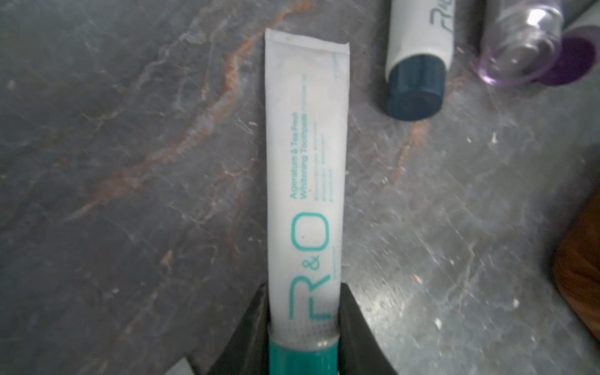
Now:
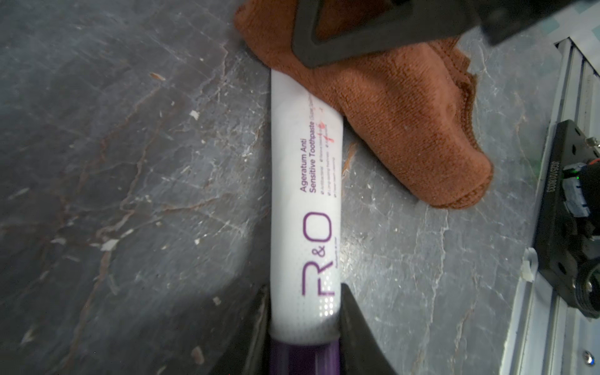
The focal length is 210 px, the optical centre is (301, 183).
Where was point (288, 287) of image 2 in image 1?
moved
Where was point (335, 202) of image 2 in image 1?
moved
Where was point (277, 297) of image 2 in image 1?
moved
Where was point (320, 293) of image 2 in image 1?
moved
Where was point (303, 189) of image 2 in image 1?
moved
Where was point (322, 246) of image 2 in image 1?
moved
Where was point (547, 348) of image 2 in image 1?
out of view
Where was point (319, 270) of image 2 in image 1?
moved
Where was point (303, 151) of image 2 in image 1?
moved
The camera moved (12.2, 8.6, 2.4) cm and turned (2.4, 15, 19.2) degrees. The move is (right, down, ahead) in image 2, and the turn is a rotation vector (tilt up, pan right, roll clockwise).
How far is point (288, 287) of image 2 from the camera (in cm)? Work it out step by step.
Same point in image 1: it moved, so can't triangulate
Estimated depth ≈ 7.6 cm
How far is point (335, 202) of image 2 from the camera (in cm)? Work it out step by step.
Same point in image 1: it moved, so can't triangulate
Estimated depth ≈ 9.4 cm
